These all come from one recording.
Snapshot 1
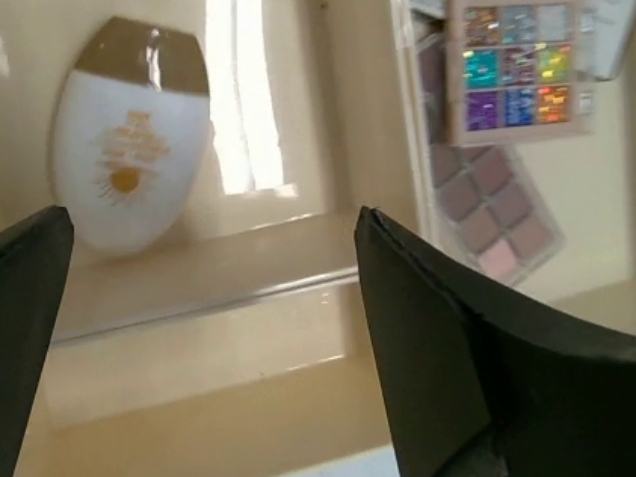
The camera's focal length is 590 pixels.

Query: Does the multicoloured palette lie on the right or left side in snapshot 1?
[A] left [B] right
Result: [B]
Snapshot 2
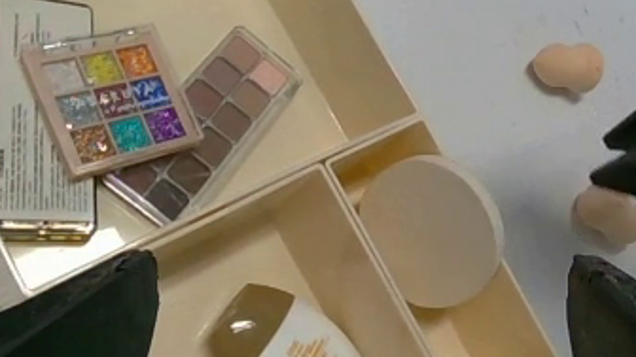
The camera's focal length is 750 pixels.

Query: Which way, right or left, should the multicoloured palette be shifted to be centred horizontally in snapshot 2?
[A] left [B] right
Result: [B]
